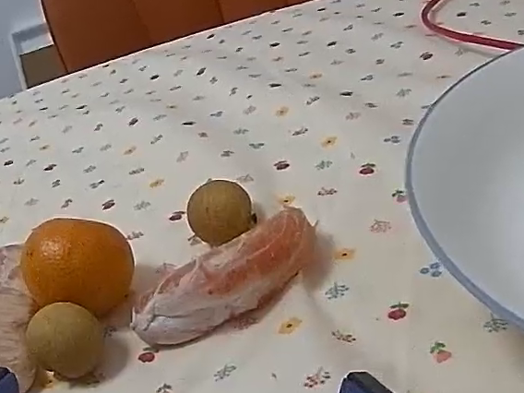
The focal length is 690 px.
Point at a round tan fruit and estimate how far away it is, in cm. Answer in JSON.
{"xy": [66, 338], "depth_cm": 22.8}
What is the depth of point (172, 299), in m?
0.231
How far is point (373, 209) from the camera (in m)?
0.263
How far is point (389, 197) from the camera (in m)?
0.266
